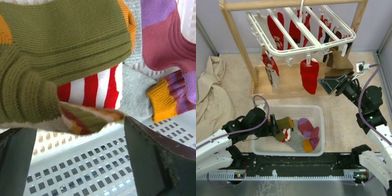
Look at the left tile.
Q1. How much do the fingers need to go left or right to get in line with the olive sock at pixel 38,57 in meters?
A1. left: 0.033

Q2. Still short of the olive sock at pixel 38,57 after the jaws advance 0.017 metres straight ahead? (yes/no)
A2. Yes.

